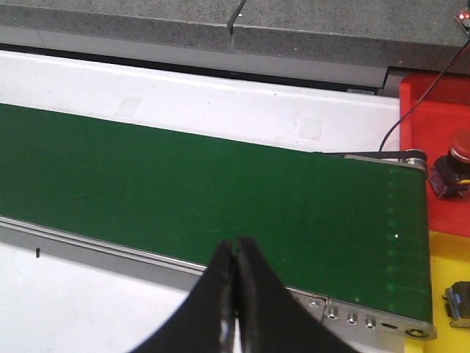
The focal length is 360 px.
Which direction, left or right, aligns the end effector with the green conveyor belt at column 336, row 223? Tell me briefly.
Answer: Confirmed: right.
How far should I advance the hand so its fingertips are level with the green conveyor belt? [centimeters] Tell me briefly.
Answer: Looks like 18.9 cm.
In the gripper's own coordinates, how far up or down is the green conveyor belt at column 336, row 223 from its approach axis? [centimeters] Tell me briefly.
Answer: Go 9.0 cm down.
